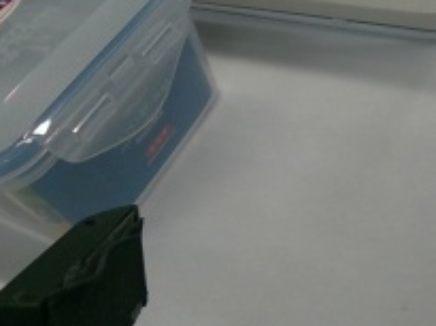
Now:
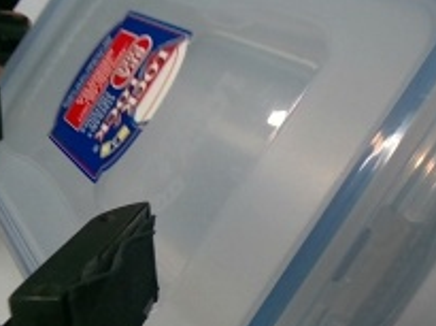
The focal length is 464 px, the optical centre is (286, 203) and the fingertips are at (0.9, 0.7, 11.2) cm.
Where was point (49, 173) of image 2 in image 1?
out of view
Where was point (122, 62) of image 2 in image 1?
out of view
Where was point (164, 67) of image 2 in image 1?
[4, 8]
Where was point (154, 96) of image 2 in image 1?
out of view
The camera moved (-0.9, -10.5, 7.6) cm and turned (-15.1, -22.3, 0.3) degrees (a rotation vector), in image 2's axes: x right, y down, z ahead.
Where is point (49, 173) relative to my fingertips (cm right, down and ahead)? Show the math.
Same point in image 1: out of view, so can't triangulate
Depth by eye ~ 15.1 cm
Right of the camera = (x - centre x) * depth / focal length = (49 - 286) * 15.1 / 464 = -7.7 cm
Down from the camera = (y - centre y) * depth / focal length = (173 - 203) * 15.1 / 464 = -1.0 cm
From the fingertips = (right, down, depth) - fingertips = (-7.7, -1.0, 15.1) - (0.9, 0.7, 11.2) = (-8.6, -1.7, 3.9) cm
Between the fingers? no
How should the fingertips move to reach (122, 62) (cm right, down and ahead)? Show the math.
Same point in image 1: out of view, so can't triangulate
Depth by eye ~ 14.8 cm
Right of the camera = (x - centre x) * depth / focal length = (122 - 286) * 14.8 / 464 = -5.2 cm
Down from the camera = (y - centre y) * depth / focal length = (62 - 203) * 14.8 / 464 = -4.5 cm
From the fingertips = (right, down, depth) - fingertips = (-5.2, -4.5, 14.8) - (0.9, 0.7, 11.2) = (-6.1, -5.2, 3.6) cm
Between the fingers? no
